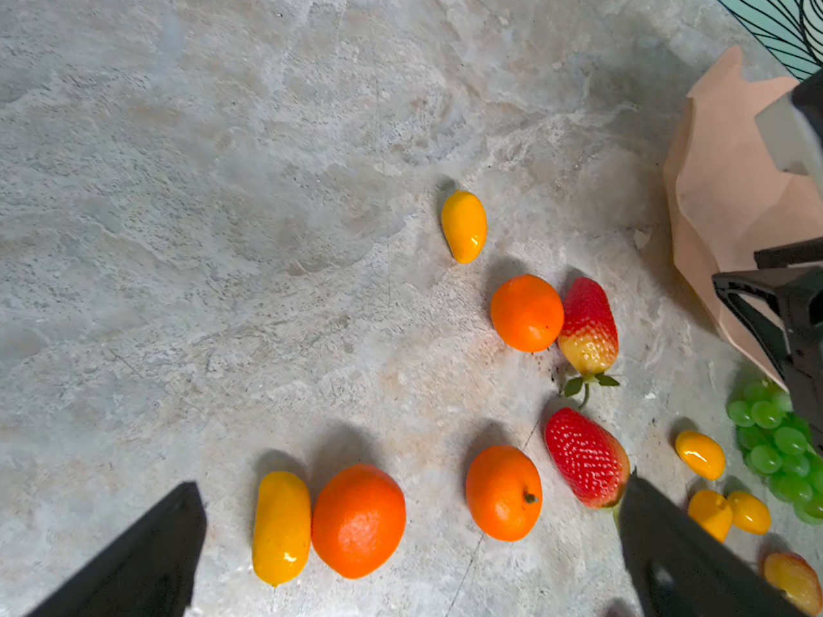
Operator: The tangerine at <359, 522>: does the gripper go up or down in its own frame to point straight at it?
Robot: Go down.
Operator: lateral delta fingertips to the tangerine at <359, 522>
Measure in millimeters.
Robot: That's 23 millimeters to the left.
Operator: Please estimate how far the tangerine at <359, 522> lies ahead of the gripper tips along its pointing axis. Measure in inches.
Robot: About 2.1 inches.
